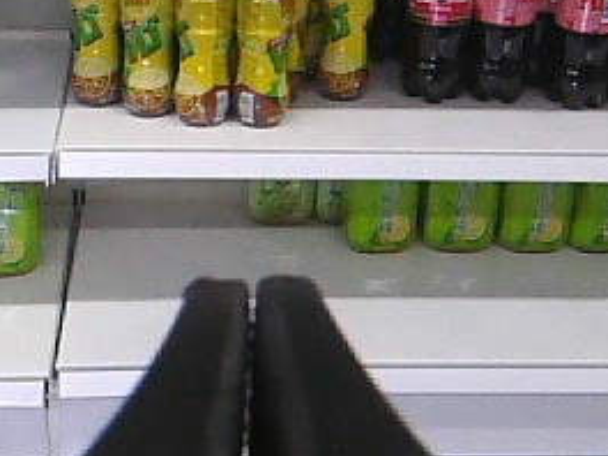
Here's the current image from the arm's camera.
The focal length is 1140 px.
Query: Depth of the spot at x=399, y=390 from the viewer?
Result: ~4.5 feet
Query: I'd like to know the distance between the cokes at x=583, y=21 and the spot at x=8, y=279. It may not be in the frame, in which case answer "NOT_FOUND".
Result: ~2.6 feet
